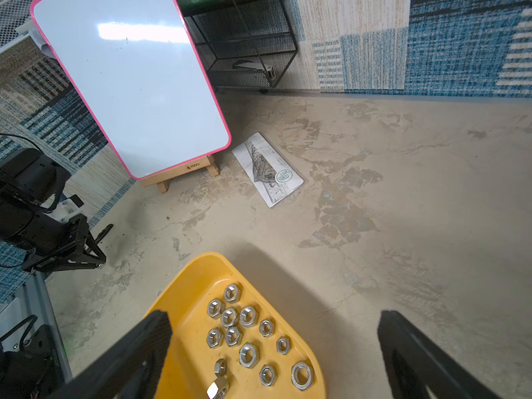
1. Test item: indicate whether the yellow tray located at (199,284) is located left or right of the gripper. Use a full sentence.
To reach the yellow tray located at (199,284), the hand has to go left.
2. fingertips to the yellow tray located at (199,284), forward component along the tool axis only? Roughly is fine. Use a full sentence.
The along-axis distance from the fingertips to the yellow tray located at (199,284) works out to 0.20 meters.
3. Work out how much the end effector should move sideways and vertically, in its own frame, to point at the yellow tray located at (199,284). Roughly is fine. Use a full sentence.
The in-plane displacement from the gripper axis to the yellow tray located at (199,284) amounts to 0.12 meters to the left and 0.19 meters down.
